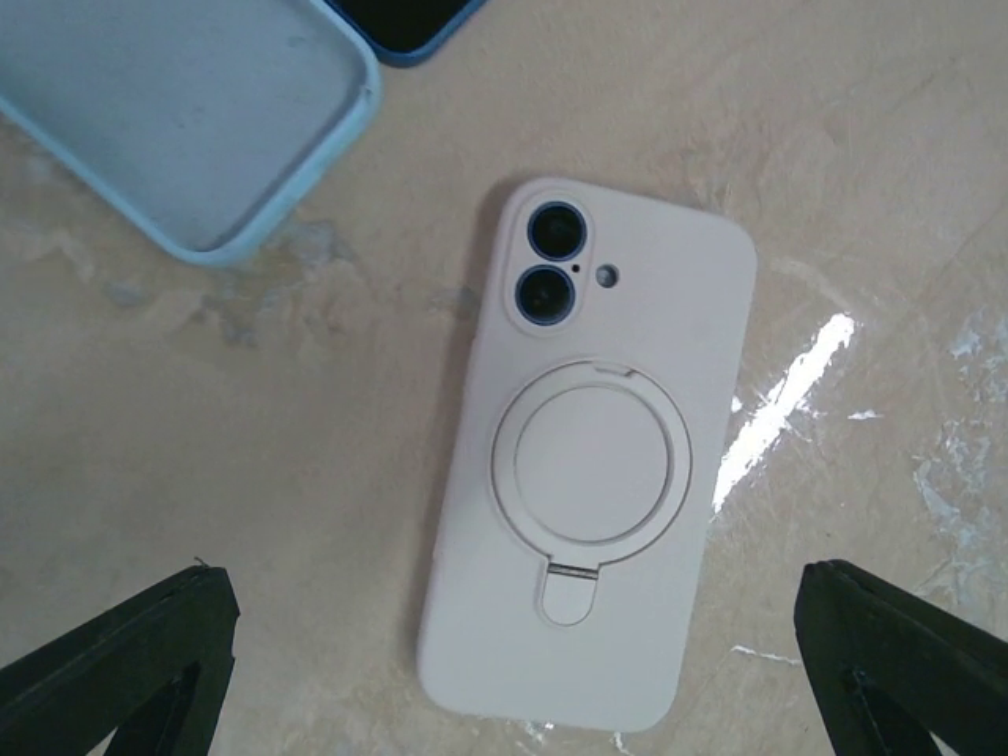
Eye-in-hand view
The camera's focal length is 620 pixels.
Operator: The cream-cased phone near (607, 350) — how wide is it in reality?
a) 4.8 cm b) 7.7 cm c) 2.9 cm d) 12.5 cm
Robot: b
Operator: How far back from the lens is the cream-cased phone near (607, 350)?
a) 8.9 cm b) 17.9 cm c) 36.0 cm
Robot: b
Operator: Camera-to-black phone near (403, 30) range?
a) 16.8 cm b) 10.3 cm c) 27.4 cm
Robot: a
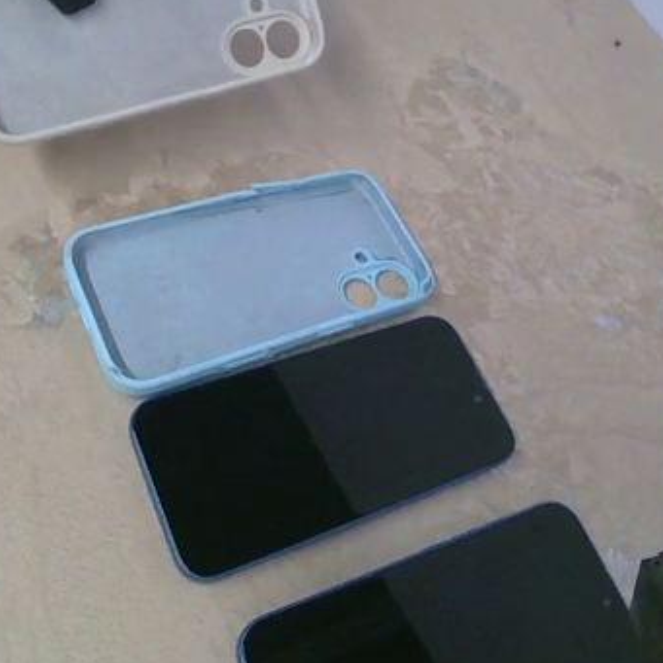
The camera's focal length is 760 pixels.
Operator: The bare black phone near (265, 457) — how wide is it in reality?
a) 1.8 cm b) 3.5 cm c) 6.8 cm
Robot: c
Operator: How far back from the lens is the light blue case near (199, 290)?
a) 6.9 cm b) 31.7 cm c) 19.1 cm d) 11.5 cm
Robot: b
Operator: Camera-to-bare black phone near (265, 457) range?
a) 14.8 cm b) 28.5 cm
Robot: b
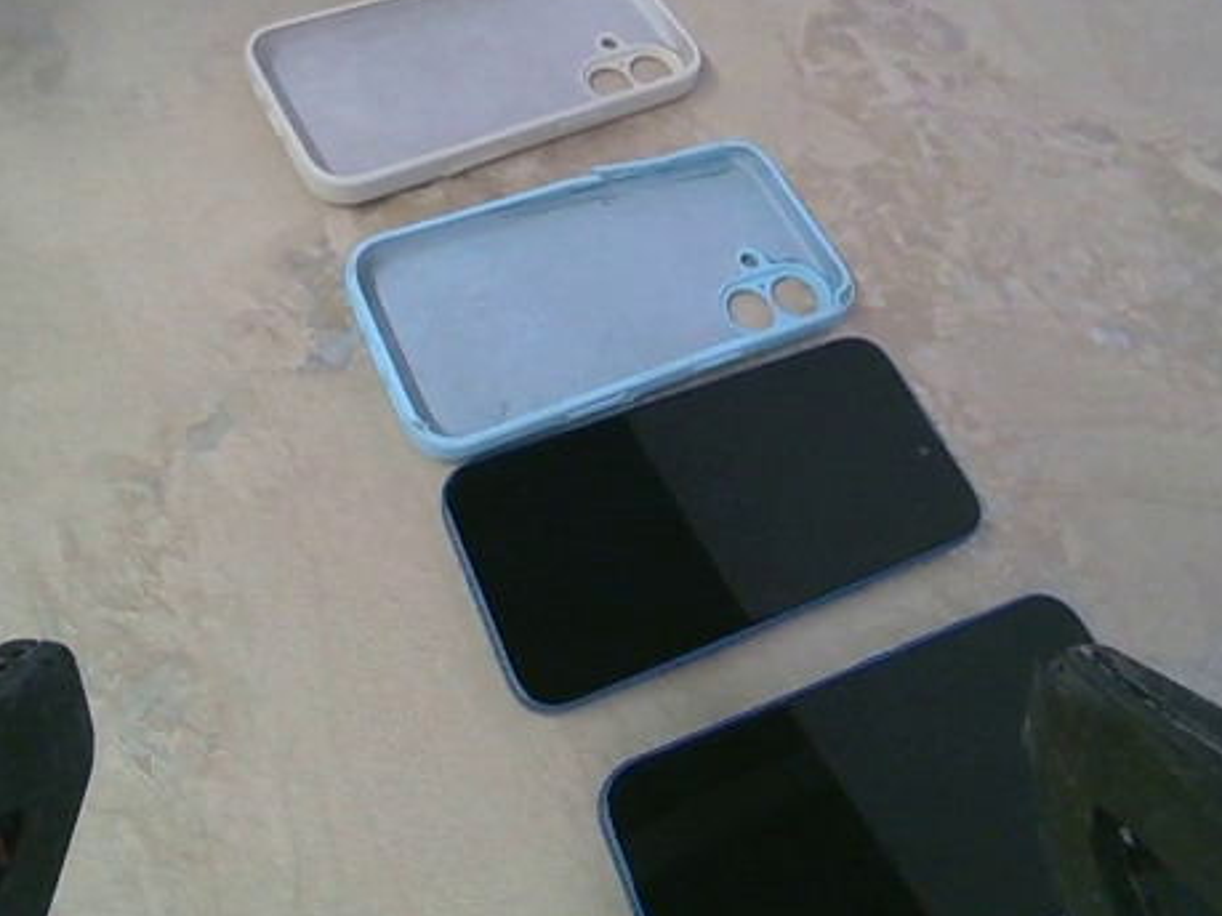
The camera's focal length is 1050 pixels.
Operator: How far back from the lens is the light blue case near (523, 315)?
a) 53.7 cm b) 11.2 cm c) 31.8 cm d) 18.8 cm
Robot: c
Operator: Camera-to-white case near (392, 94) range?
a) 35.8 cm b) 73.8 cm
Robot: a
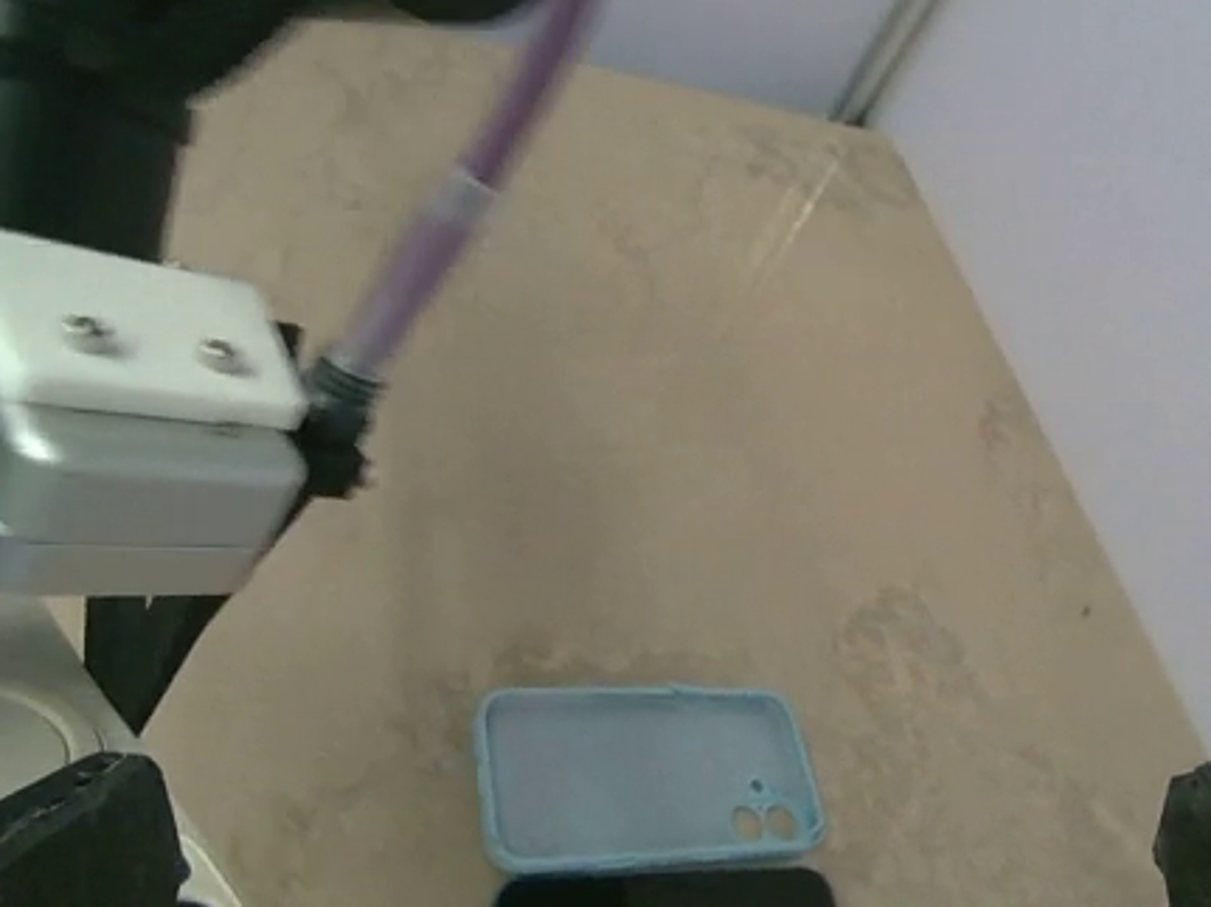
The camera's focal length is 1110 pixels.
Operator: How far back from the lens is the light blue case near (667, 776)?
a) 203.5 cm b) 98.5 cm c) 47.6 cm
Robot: c
